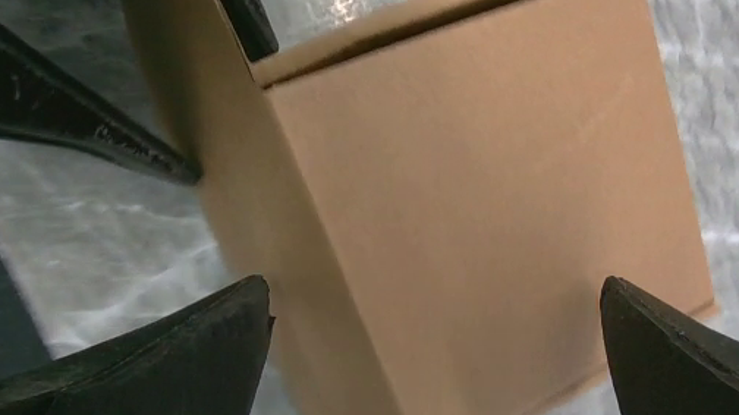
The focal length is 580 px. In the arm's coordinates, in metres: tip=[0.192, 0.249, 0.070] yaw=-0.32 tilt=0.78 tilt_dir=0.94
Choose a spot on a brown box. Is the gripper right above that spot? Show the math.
Brown box: at (434, 175)
Spot straight below the gripper: (433, 291)
Error right in the image ≈ -0.002 m
Error up in the image ≈ 0.030 m
Image right, in the arm's axes = (cos(yaw), sin(yaw)) = (cos(-0.32), sin(-0.32)) = (0.949, -0.315)
Image up, in the arm's axes = (-sin(yaw), cos(yaw)) = (0.315, 0.949)
Move = error right × image right + error up × image up = -0.002 × (0.949, -0.315) + 0.030 × (0.315, 0.949) = (0.008, 0.029) m
Goal = tip + move = (0.192, 0.249) + (0.008, 0.029) = (0.200, 0.278) m
Length of the move = √(0.008² + 0.029²) = 0.030 m
Lined up (within 0.02 m)? 0.030 ≥ 0.02, so no
